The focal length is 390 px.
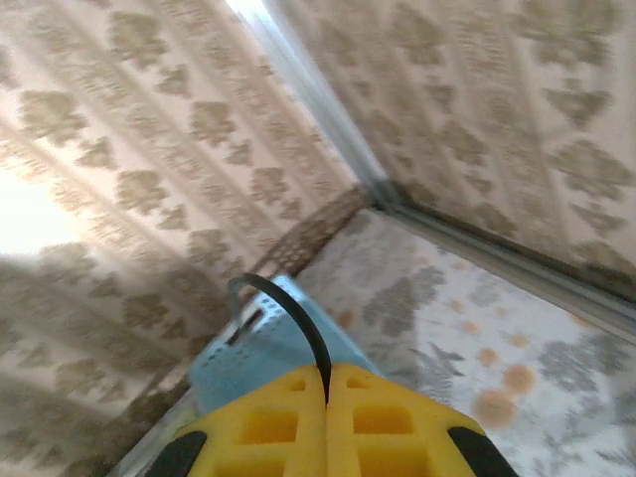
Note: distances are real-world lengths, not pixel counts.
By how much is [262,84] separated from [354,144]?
0.576 ft

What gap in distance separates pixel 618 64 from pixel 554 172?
0.429 ft

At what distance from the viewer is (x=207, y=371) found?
0.58 m

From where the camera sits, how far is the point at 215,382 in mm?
585

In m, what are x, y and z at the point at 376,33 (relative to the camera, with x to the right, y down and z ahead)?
(0.057, -0.211, 0.396)

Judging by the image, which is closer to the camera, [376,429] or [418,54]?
[376,429]

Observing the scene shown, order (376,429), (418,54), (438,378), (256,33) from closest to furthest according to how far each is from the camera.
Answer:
(376,429)
(418,54)
(438,378)
(256,33)

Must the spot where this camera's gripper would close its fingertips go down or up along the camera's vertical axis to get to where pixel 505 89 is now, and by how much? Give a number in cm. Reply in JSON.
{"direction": "up", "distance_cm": 16.0}

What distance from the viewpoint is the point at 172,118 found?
0.54 metres

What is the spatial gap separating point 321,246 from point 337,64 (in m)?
0.33

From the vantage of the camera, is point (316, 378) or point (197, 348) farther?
point (197, 348)

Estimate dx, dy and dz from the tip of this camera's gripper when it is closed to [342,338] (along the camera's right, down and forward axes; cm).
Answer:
(2.4, 8.2, 36.3)

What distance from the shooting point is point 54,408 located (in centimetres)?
59.4

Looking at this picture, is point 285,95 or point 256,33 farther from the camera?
point 285,95

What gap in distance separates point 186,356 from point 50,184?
0.35 meters

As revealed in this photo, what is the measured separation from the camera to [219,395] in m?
0.57

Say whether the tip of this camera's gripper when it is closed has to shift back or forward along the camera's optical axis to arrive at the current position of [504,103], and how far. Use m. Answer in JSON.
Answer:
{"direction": "forward", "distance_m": 0.244}

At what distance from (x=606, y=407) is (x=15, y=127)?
692 mm

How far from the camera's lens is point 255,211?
64.2 centimetres

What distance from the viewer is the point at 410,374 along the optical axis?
469 mm

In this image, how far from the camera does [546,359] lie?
396 mm

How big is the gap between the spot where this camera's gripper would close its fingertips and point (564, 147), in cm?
32.6

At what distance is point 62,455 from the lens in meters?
0.63

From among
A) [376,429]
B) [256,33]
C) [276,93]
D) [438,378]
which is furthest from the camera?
[276,93]

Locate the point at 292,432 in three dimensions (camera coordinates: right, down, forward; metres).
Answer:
(-0.005, 0.037, 0.073)

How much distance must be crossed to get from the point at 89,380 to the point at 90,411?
63 millimetres

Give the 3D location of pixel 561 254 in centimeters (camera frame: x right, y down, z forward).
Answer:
(28.5, 2.0, 45.5)
